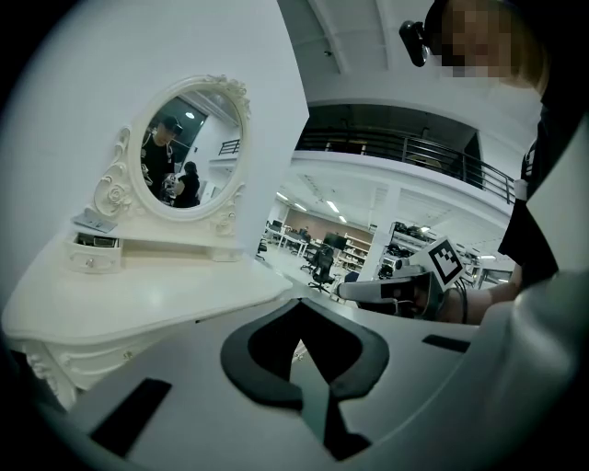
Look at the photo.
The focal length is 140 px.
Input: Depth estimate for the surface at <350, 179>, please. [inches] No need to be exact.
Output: 121 inches.
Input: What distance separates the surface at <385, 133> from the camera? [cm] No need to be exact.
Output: 249 centimetres.
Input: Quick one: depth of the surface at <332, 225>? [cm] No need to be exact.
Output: 528 centimetres.
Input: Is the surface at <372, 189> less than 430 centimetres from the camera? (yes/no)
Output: Yes.
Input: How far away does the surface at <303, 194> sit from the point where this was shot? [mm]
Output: 4662 millimetres.
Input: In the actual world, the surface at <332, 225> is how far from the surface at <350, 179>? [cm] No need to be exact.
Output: 242 centimetres.
